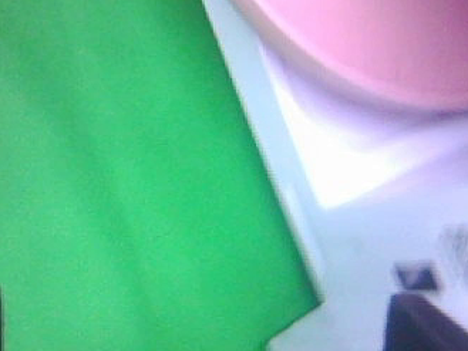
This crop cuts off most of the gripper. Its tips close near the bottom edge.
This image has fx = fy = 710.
| sideways and up-down fingertip shift to the plate at (x=403, y=9) | right: 90 millimeters, then up: 21 millimeters |
| forward reach from the gripper tips to the plate at (x=403, y=9) | 203 millimeters |
